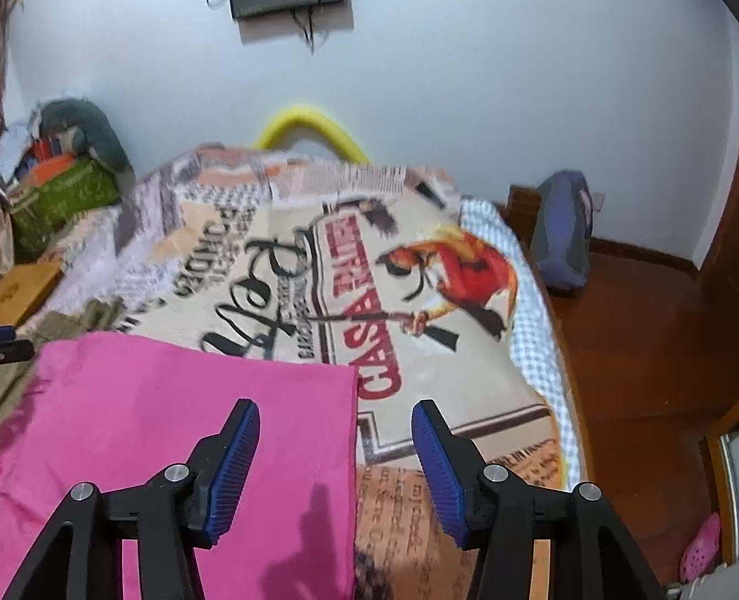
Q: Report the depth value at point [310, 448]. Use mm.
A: 198
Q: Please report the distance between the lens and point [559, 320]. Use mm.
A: 1030
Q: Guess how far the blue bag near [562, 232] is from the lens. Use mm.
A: 1045
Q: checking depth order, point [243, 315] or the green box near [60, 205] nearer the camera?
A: point [243, 315]
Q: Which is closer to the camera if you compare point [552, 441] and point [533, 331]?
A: point [552, 441]
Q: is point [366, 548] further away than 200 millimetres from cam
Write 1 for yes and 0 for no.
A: 0
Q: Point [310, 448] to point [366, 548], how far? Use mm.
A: 75
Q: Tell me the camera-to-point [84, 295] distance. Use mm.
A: 389
